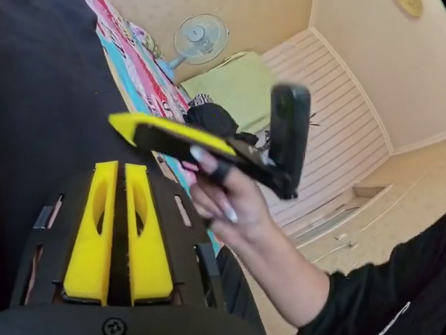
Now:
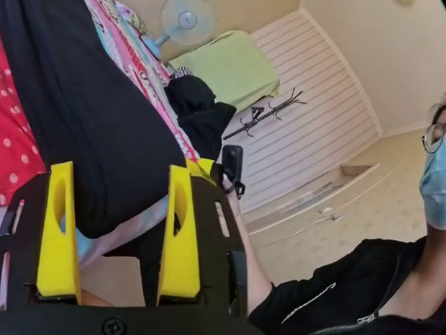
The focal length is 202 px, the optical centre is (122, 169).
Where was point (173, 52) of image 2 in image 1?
[185, 74]
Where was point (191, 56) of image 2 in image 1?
[204, 79]
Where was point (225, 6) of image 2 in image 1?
[237, 27]
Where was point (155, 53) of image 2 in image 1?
[169, 76]
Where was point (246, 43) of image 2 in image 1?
[258, 65]
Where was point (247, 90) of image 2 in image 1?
[259, 113]
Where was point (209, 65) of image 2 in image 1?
[222, 88]
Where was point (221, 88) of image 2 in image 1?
[234, 111]
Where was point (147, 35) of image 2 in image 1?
[161, 58]
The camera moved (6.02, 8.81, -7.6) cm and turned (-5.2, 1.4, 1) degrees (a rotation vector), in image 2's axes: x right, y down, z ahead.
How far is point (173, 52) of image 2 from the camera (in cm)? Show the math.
In image 1: (185, 74)
Lens distortion: too large to triangulate
Estimated depth: about 245.2 cm
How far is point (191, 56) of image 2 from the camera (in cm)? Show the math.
In image 1: (204, 79)
Lens distortion: too large to triangulate
Estimated depth: about 246.4 cm
